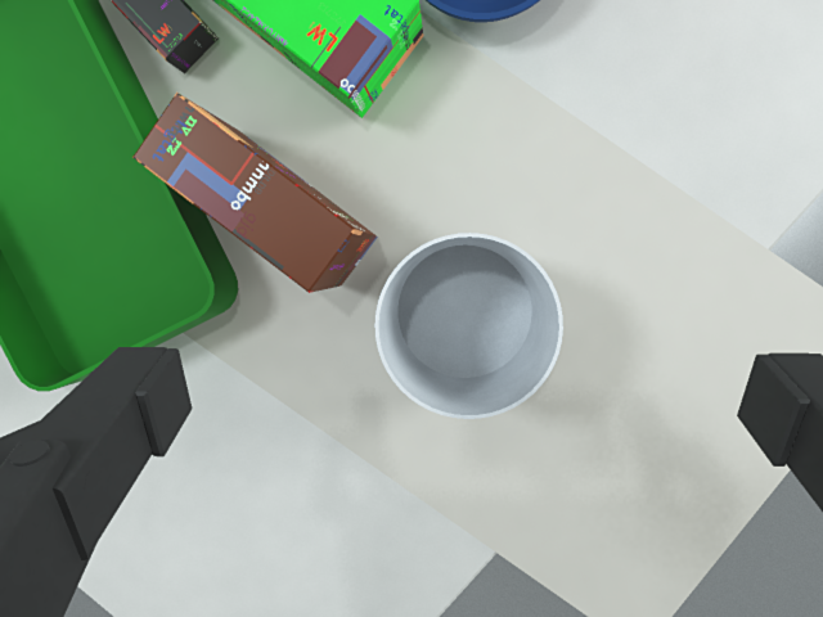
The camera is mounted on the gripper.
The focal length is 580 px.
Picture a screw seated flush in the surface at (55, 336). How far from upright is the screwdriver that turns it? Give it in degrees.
0 deg

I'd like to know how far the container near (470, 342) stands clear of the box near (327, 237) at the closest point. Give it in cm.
2.2 centimeters

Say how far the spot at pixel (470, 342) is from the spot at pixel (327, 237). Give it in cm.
10.2 centimeters

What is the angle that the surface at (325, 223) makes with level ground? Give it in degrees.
0 deg

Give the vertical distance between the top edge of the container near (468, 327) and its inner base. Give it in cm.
6.9 centimeters

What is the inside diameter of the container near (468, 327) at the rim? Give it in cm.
7.0 centimeters

